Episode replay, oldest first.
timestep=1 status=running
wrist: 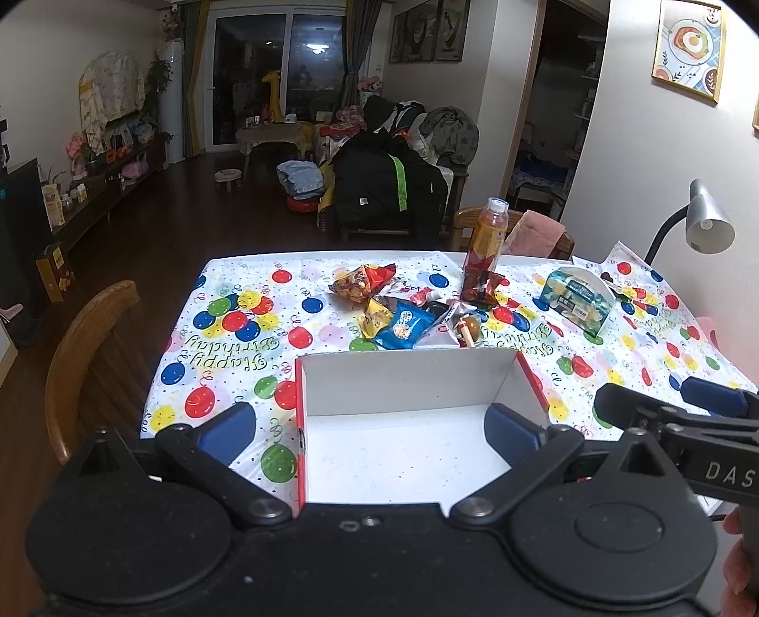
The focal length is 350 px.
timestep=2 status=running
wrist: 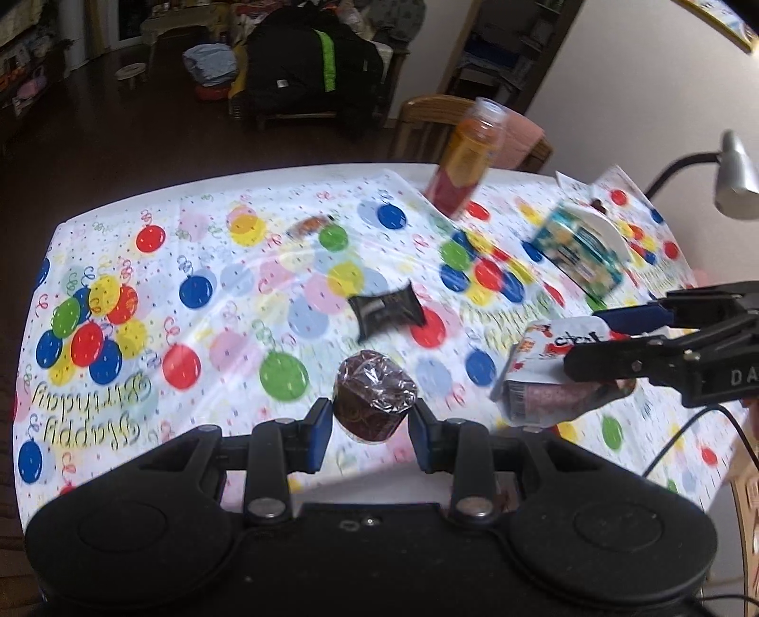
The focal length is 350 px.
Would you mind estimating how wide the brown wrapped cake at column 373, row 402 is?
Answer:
35 mm.
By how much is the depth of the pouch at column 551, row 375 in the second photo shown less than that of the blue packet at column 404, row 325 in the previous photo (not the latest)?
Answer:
392 mm.
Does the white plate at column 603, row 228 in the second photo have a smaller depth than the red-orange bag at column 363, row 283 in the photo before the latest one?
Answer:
Yes.
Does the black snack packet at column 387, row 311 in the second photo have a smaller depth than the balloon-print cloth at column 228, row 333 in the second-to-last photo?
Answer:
Yes.
